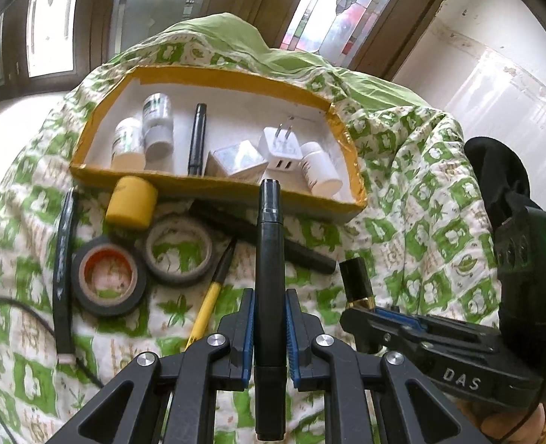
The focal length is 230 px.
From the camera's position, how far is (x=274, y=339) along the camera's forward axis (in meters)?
0.10

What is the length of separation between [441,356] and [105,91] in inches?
17.07

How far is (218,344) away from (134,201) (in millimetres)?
127

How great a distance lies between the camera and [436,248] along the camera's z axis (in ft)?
0.66

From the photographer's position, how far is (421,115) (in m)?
0.33

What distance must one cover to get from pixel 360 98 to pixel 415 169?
0.26 metres

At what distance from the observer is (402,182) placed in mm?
292

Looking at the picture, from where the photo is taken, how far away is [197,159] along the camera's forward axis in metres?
0.21

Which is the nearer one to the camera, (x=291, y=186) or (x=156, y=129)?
(x=156, y=129)

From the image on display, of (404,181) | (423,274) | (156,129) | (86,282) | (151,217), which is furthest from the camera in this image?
(404,181)

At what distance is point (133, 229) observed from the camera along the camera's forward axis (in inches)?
6.27

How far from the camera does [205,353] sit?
2.70 inches

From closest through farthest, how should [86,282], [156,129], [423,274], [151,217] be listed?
[86,282] < [151,217] < [156,129] < [423,274]

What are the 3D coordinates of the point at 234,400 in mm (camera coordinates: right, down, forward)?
(-27, 126, 126)

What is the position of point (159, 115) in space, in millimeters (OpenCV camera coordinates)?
(-114, -111, 197)

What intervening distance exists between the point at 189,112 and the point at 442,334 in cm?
35.0

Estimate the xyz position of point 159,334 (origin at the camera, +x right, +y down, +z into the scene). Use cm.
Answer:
(-8.1, 8.0, 13.6)

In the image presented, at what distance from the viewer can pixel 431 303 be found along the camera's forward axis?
0.18m

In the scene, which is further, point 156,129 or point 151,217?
point 156,129

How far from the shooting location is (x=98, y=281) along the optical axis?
133mm

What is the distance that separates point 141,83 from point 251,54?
0.23 metres

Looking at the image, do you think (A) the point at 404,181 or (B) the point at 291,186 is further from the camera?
(A) the point at 404,181

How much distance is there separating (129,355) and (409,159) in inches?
16.83
